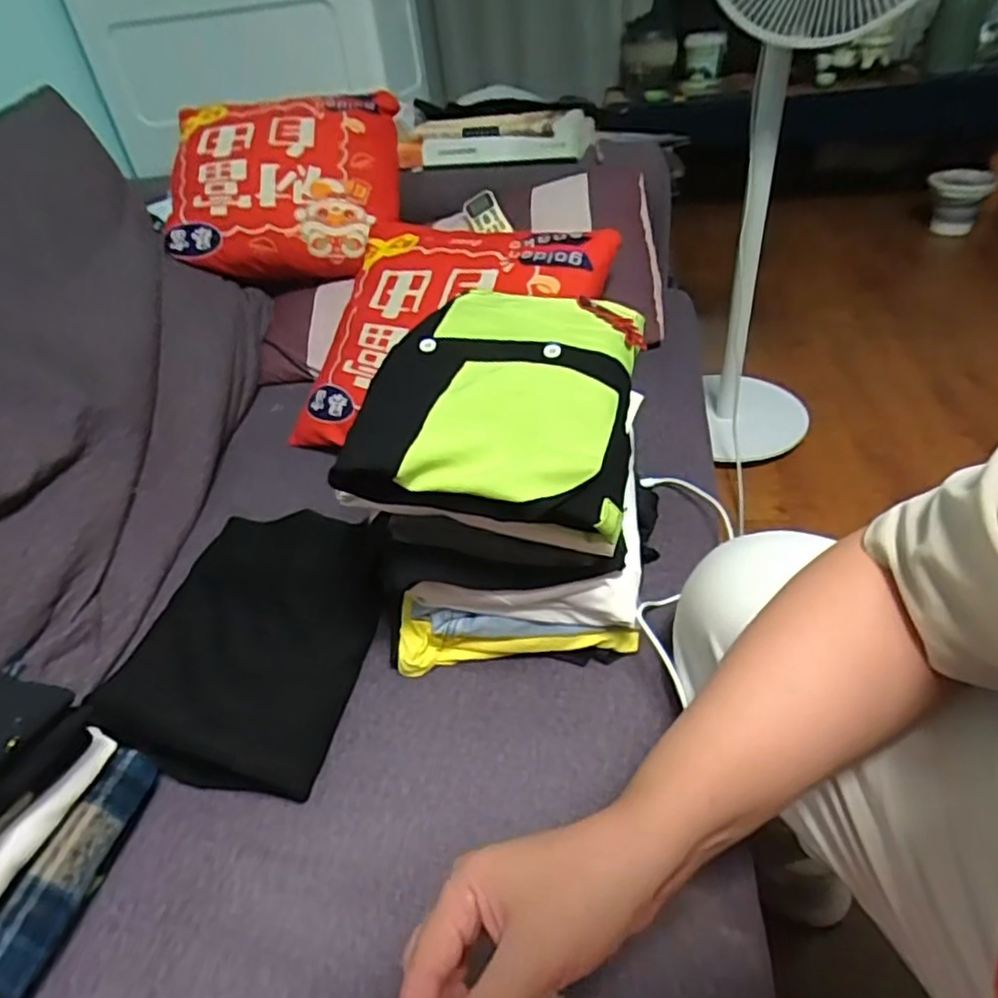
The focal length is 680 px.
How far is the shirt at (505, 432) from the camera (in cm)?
57.1
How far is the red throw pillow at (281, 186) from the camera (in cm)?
102.5
